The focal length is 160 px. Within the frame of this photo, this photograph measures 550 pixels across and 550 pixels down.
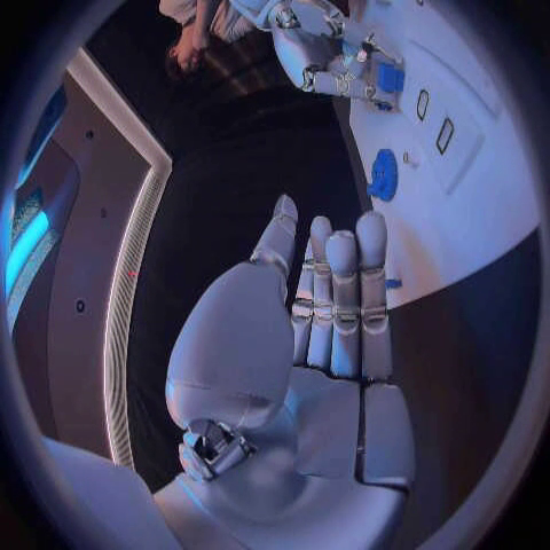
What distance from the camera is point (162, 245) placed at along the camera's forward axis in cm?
113.5

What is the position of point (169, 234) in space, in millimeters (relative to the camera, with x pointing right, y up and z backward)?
(-949, 284, -1146)

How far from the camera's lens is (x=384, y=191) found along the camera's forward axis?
0.580ft

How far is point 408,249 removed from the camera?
6.04 inches

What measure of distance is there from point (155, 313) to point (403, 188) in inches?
56.54

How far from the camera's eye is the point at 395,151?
0.14 metres

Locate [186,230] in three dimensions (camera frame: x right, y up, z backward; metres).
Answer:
(-0.727, 0.280, -1.092)

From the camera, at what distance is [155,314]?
0.98m

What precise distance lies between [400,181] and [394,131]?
0.05 meters

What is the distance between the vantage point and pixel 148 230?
121.4cm

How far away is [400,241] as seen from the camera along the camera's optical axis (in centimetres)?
16.9

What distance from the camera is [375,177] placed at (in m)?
0.18

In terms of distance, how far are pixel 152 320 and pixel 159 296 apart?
6.68 inches

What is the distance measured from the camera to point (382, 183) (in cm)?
17.2

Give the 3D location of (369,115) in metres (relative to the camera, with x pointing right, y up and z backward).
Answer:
(0.145, 0.204, -0.171)
